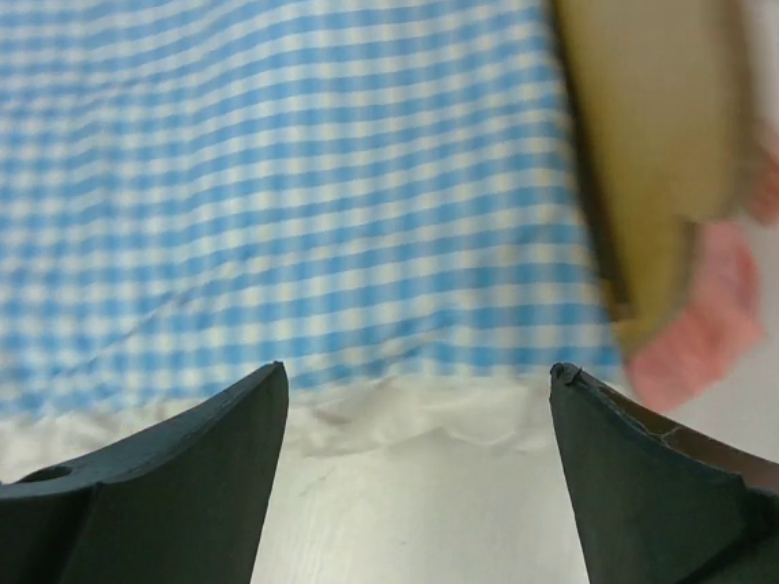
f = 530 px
**Is the pink basket at x=697, y=326 closest to the right or left edge of the photo?**
right

**Would taping a card over the right half of the image leave the pink basket at x=697, y=326 mostly uncovered?**
no

**If the robot turns its camera a little to the right, does the headboard at x=657, y=135 move toward the middle of the view?**
yes

